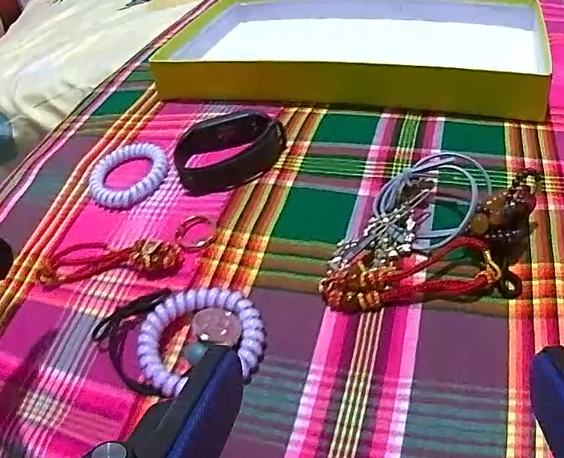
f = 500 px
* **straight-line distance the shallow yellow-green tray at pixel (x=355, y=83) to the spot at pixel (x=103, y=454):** 26.5 cm
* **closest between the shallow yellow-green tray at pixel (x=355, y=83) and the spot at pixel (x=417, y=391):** The spot at pixel (x=417, y=391)
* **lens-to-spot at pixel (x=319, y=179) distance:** 26.5 cm
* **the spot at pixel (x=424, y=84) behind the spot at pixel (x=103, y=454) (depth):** 19.9 cm
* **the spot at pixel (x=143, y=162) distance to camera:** 31.0 cm
